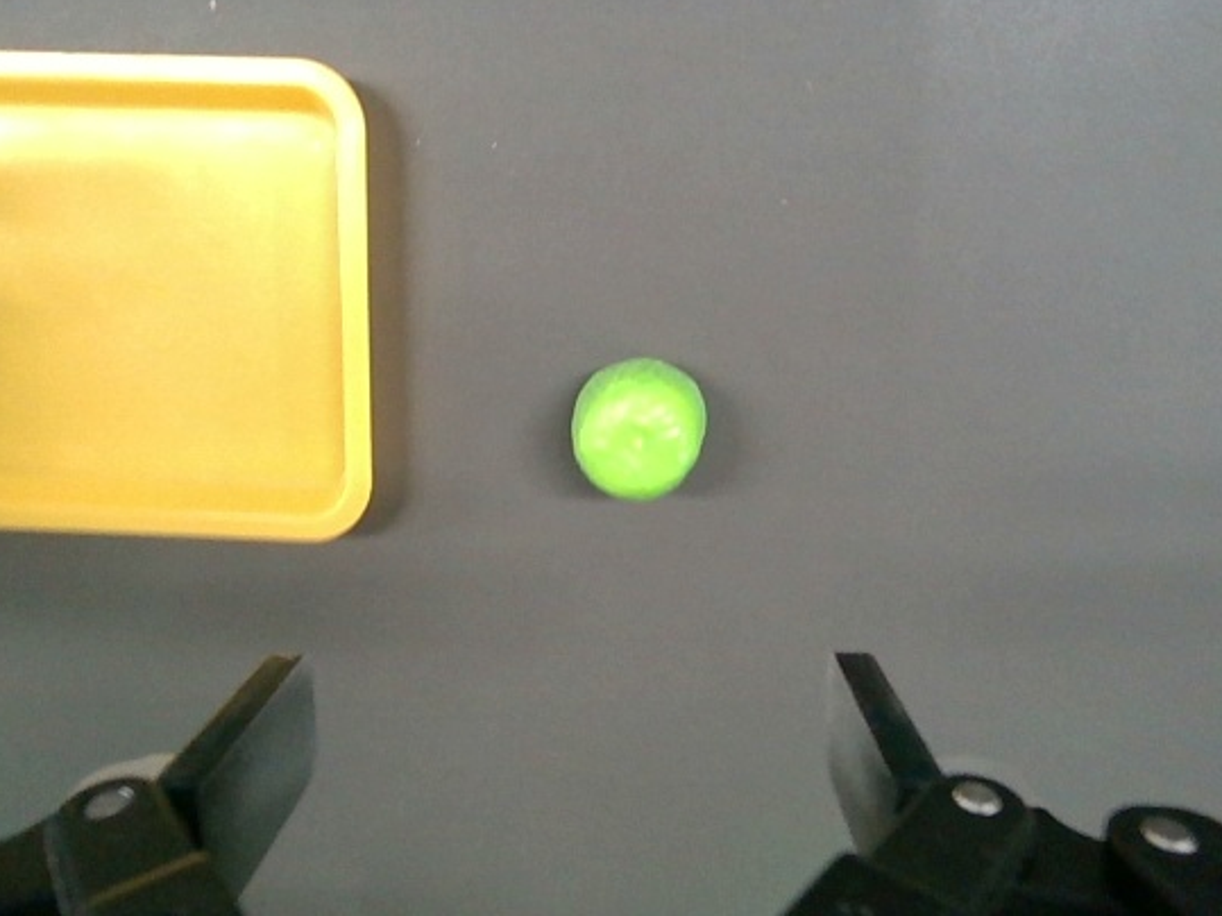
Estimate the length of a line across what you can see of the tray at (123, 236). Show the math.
True size ≈ 25.9 cm
Edges: (125, 55), (125, 531)
Size in the image = 531 − 55 = 476 px
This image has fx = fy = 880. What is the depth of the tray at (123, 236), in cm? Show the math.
Depth = focal length × true size ÷ size in the image = 880 × 25.9 ÷ 476 = 47.9 cm
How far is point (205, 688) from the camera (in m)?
0.543
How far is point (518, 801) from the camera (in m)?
0.553
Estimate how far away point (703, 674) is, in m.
0.536
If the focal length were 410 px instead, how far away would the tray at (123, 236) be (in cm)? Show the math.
Depth = focal length × true size ÷ size in the image = 410 × 25.9 ÷ 476 = 22.3 cm
